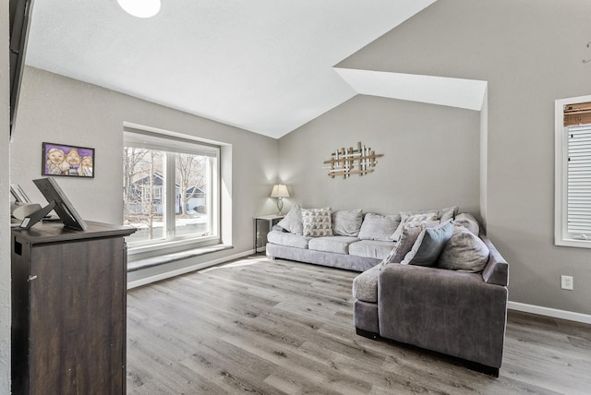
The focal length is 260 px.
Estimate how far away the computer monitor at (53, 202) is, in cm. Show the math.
Edge pixels: (20, 226), (85, 226)
Actual size ≈ 29.3 cm
Apparent size = 85 − 20 = 65 px
Depth = focal length × actual size / apparent size = 260 × 29.3 / 65 = 117.2 cm
